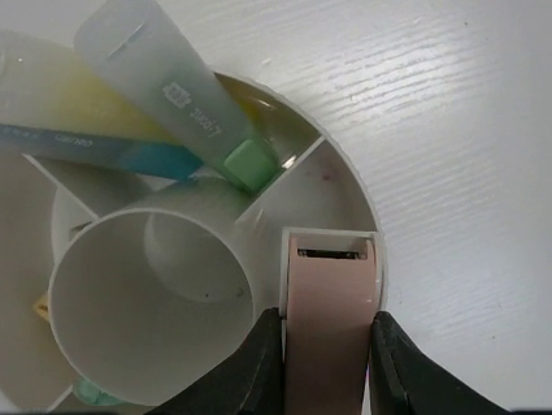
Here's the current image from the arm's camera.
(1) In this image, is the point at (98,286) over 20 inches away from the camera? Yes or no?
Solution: no
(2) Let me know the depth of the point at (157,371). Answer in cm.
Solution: 17.3 centimetres
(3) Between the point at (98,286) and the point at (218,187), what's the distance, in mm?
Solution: 60 millimetres
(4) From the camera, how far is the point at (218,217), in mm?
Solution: 160 millimetres
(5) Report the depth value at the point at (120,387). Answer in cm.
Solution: 16.0 centimetres
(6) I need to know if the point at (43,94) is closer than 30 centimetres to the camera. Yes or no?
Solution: yes
